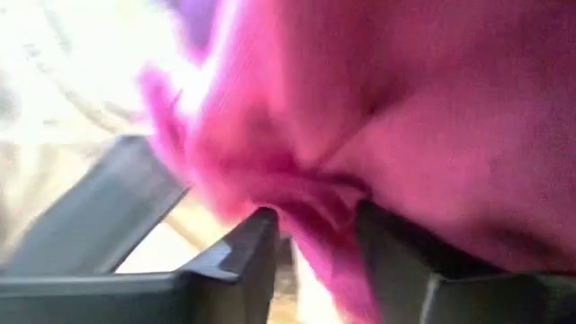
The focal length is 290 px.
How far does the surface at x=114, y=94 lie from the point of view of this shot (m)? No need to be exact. 0.41 meters
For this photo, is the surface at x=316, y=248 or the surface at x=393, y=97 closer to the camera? the surface at x=393, y=97
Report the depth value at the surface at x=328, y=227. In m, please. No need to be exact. 0.11 meters
